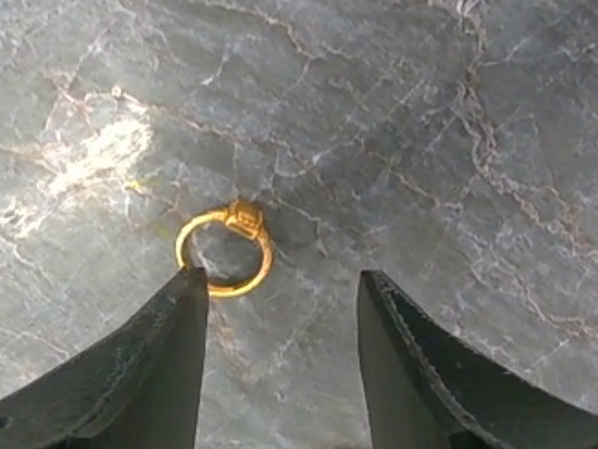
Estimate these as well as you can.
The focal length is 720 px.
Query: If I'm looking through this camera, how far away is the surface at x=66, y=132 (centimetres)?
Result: Looks like 14.6 centimetres.
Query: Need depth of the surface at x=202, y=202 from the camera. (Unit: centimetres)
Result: Depth: 15.5 centimetres.
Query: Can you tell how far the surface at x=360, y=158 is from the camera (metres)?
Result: The camera is 0.151 metres from the surface at x=360, y=158.
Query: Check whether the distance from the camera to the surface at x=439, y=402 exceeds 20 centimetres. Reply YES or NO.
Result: NO
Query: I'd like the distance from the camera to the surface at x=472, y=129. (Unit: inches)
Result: Looks like 5.9 inches.
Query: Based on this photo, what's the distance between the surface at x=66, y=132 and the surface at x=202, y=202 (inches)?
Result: Looks like 1.2 inches.
